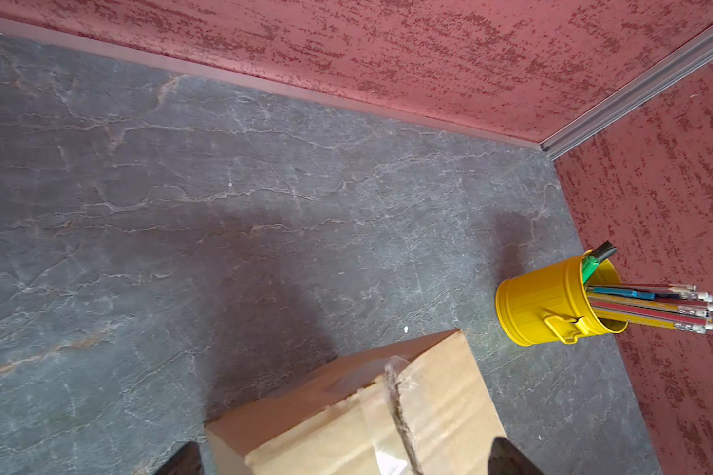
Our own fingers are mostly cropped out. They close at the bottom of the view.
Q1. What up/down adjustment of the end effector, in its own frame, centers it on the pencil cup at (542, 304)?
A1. Down: 5.0 inches.

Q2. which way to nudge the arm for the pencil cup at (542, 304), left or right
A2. Right.

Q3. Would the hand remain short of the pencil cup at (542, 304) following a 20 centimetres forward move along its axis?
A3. Yes.

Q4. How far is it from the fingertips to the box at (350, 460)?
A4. 2.1 inches.

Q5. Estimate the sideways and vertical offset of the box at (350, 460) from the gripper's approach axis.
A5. Right: 0.1 inches; down: 1.7 inches.

